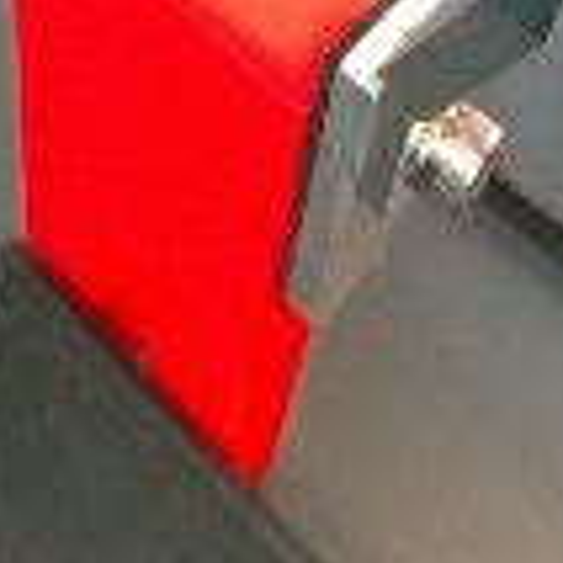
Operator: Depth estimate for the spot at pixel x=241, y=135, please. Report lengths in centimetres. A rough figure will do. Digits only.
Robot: 13
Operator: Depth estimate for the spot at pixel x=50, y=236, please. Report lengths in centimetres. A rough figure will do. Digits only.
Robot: 18
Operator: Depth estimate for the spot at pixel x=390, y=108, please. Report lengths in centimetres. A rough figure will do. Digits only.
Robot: 11
